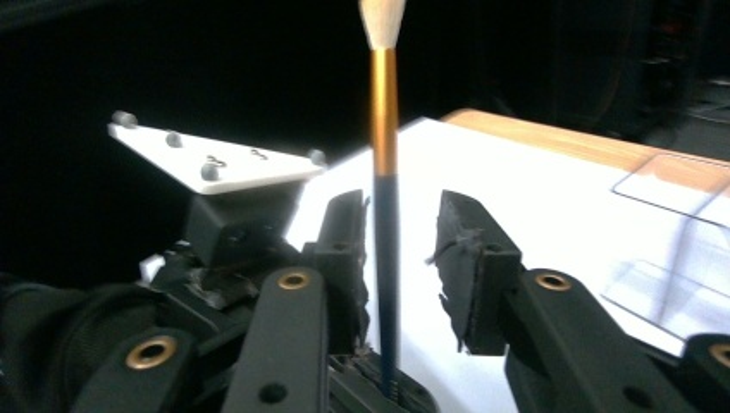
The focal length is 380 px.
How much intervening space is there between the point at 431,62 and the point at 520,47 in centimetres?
34.5

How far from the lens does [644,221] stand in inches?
9.11

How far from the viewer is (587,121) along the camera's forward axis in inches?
58.79

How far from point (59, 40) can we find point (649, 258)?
0.97 metres

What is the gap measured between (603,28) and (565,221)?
1.26 metres

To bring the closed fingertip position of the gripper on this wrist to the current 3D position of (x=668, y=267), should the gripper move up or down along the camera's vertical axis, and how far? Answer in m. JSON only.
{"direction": "down", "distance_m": 0.032}

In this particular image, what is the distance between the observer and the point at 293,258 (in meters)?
0.19

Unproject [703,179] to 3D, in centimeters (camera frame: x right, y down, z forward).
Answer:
(22.0, -1.7, 24.1)

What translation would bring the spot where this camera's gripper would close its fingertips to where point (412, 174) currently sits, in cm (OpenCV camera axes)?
(5.8, -5.0, 40.7)

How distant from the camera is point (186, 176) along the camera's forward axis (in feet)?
0.46

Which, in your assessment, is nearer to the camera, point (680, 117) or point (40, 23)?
point (40, 23)

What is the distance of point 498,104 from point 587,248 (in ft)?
4.34

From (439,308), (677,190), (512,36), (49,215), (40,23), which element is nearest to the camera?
(677,190)

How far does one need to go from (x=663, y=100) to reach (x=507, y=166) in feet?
4.83

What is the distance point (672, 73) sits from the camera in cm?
143.4

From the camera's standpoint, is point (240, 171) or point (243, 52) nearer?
point (240, 171)

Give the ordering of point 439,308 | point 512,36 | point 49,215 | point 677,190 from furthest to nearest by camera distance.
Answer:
point 512,36
point 49,215
point 439,308
point 677,190

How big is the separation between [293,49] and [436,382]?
956 mm

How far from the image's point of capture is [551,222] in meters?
0.38

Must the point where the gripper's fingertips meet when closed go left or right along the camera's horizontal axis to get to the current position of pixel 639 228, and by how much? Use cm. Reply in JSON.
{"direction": "right", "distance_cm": 16.7}

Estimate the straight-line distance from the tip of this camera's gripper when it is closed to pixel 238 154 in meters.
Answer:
0.09

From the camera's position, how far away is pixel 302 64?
1.04m

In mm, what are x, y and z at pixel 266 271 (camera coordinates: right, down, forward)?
(-46, 31, 177)

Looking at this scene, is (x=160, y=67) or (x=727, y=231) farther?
(x=160, y=67)

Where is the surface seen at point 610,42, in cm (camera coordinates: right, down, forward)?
(85.1, -56.7, 128.3)

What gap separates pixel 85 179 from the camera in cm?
82.1

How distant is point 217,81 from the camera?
91.2 cm
